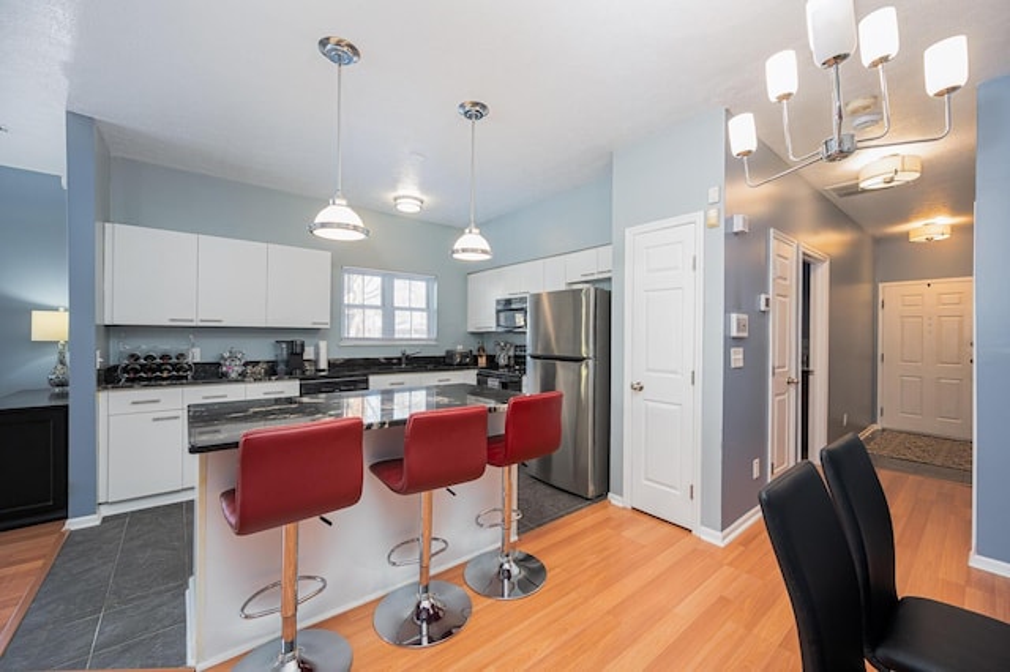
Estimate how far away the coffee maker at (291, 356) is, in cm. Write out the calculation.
Edge pixels: (289, 339), (289, 377)
Real span ≈ 38.1 cm
Span in pixels = 377 − 339 = 38 px
Focal length ≈ 410 px
Distance = focal length × real span / span in pixels = 410 × 38.1 / 38 = 411.1 cm
